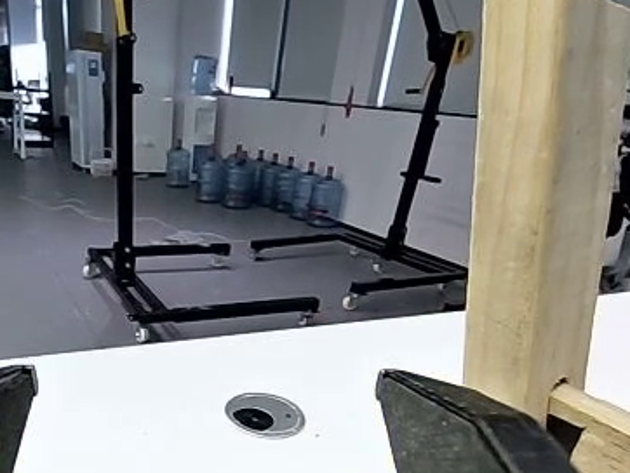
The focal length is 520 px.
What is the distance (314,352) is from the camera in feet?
1.567

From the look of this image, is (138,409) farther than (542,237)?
Yes

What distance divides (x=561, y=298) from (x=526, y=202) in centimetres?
2.6

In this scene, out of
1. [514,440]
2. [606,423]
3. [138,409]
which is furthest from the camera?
[138,409]

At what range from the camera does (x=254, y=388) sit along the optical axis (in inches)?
15.65

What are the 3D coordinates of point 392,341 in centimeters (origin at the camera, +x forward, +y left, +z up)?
(52.8, -7.6, -10.3)

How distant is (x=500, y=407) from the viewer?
76 millimetres

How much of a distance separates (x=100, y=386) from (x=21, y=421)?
12.25 inches

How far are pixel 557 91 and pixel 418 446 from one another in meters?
0.095

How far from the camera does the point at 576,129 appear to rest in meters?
0.150

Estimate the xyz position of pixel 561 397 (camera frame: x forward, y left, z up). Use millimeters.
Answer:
(147, -64, -43)

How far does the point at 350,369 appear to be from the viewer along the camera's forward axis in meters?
0.459

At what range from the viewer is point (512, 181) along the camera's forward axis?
0.488 feet

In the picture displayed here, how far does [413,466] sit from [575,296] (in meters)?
0.088

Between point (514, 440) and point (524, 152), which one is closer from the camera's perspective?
point (514, 440)

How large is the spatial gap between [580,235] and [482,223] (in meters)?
0.024

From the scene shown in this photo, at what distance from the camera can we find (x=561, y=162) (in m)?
0.147

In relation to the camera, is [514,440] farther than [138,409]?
No

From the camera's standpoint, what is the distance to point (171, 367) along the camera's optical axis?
0.406 m

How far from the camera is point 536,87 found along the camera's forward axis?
0.471ft

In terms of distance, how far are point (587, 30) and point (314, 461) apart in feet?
0.866

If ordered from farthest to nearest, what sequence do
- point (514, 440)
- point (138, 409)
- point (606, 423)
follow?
point (138, 409), point (606, 423), point (514, 440)

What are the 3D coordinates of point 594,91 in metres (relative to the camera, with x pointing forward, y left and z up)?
(0.155, -0.067, 0.034)
